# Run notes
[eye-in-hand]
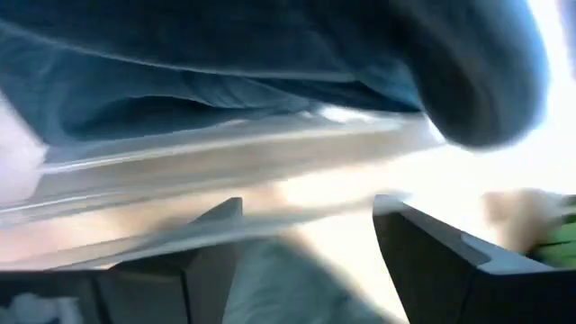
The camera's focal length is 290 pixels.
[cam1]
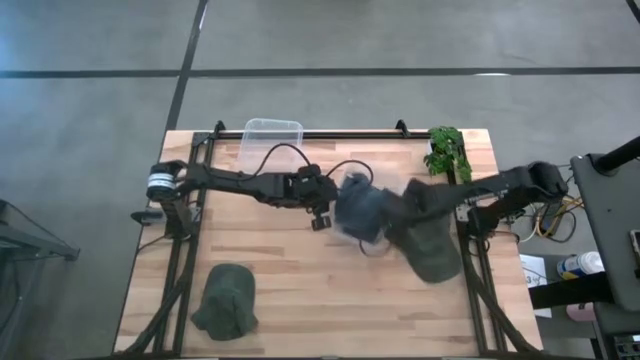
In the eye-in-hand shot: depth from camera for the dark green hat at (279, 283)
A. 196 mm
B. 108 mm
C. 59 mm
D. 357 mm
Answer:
A
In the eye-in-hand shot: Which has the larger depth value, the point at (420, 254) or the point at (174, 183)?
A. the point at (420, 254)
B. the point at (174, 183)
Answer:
B
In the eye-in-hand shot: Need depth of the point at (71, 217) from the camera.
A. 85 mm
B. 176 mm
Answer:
B
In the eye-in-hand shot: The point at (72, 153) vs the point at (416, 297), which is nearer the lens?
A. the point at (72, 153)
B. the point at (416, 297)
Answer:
B
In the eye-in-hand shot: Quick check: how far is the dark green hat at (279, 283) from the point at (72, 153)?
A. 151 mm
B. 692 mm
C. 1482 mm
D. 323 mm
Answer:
A
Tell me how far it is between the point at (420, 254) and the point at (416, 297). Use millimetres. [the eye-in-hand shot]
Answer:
13 mm.
